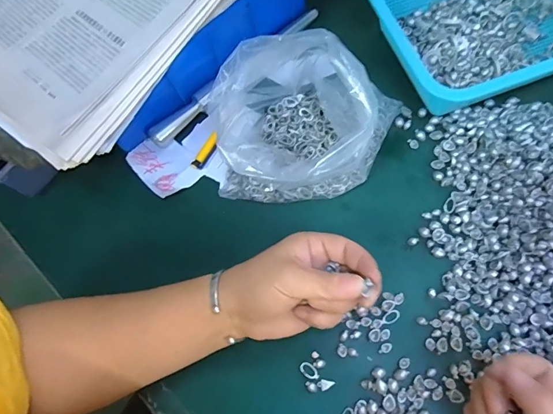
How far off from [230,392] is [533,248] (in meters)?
0.297

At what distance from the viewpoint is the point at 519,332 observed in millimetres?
318

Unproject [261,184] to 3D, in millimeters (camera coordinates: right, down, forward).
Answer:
(-13, -22, 392)

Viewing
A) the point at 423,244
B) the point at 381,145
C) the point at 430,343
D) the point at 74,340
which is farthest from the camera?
the point at 381,145

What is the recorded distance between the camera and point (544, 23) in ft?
1.388

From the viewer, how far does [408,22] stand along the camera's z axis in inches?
17.50

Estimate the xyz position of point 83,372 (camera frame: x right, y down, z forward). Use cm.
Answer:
(-13.3, 11.7, 29.4)

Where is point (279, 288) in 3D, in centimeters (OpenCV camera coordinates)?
(0.3, 5.7, 27.6)

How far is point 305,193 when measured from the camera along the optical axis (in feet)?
1.277

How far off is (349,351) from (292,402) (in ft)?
0.206

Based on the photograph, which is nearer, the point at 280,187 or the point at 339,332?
the point at 339,332

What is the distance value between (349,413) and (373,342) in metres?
0.061

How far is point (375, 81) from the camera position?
461mm

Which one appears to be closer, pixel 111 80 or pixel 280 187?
pixel 111 80

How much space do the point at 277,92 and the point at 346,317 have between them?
0.232m

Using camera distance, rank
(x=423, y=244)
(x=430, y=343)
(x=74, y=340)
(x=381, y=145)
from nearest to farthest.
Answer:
(x=74, y=340)
(x=430, y=343)
(x=423, y=244)
(x=381, y=145)

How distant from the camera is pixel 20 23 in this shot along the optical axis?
383 mm

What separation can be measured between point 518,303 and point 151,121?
1.301 feet

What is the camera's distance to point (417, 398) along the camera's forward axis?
313mm

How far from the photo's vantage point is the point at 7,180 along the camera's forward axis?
39.8 cm

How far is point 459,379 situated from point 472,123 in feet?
0.804

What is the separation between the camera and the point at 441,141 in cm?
39.4

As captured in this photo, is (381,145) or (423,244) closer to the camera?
(423,244)
